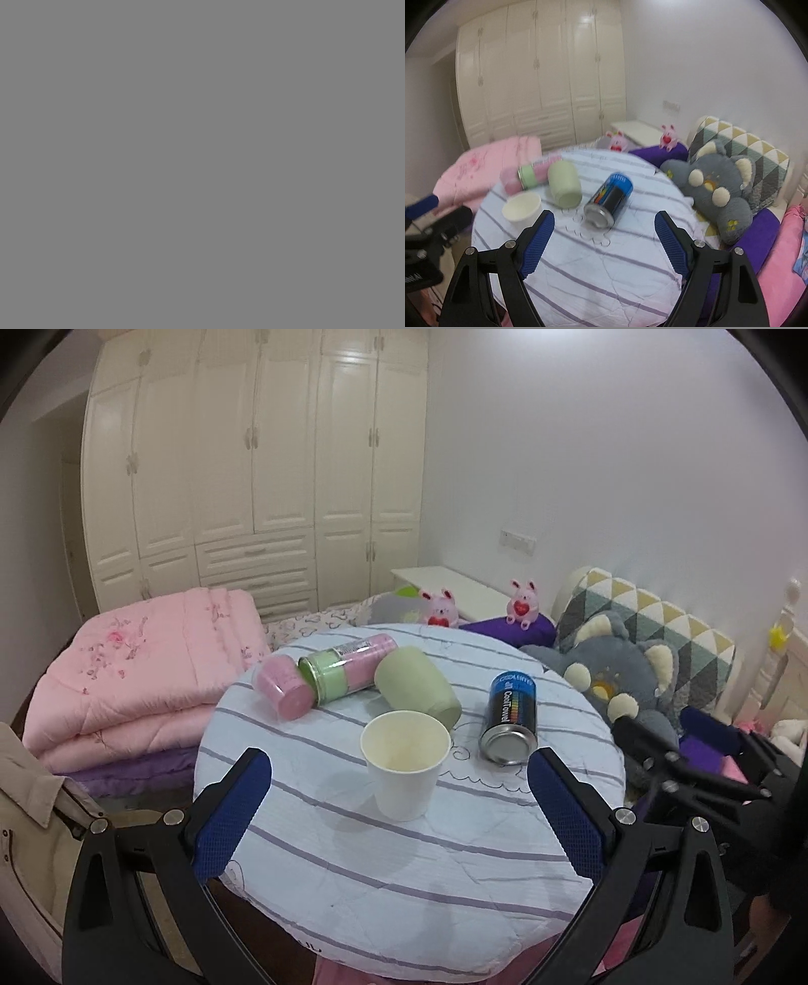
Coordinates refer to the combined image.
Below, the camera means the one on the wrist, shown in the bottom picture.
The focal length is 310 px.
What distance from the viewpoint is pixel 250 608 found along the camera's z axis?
4.266 feet

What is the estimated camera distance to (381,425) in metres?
1.651

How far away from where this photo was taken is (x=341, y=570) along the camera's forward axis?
2.068 metres

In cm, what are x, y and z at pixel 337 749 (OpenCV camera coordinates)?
(-6.7, 9.9, 34.1)

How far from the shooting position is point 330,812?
0.266 metres

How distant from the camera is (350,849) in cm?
23.3

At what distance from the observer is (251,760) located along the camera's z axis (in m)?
0.094

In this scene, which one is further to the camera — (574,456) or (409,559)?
(409,559)

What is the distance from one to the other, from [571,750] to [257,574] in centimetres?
196.6

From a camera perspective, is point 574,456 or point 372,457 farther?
point 372,457

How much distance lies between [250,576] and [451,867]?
1988 mm

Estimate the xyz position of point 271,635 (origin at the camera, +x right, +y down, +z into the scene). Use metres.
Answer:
(-0.627, -0.131, 1.469)

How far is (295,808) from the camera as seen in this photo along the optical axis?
10.45 inches

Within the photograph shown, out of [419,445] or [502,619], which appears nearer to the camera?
[502,619]

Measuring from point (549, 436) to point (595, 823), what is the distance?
5.167ft

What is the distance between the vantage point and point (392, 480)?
6.232 feet

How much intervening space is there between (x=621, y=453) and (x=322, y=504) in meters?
1.711
